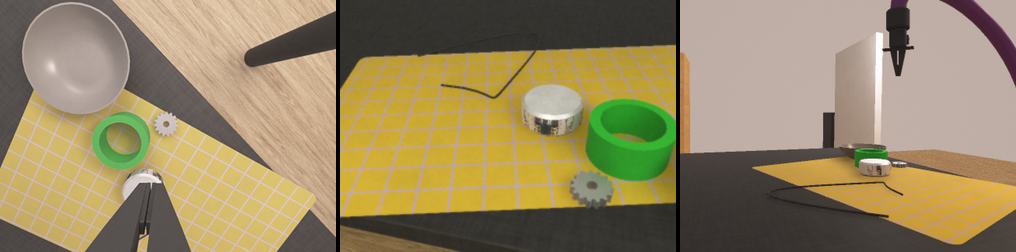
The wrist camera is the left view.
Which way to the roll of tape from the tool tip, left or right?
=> left
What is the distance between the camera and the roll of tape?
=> 390 mm
